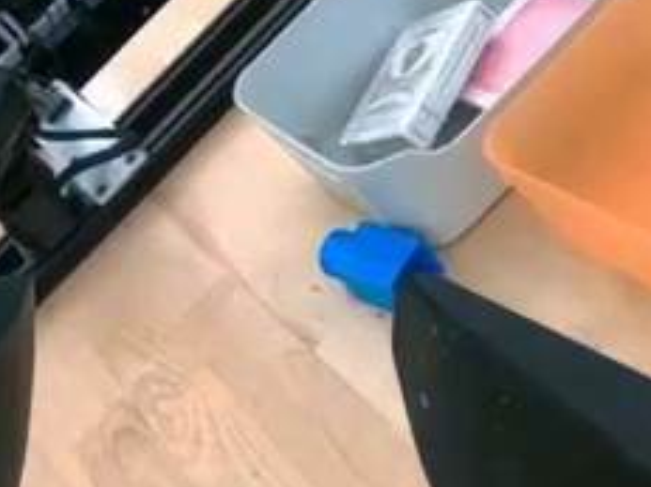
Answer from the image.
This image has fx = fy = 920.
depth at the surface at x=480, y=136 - 17.8 in
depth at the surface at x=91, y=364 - 22.4 in
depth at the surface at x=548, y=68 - 17.4 in
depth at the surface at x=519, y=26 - 20.8 in
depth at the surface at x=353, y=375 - 18.7 in
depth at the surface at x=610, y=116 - 18.5 in
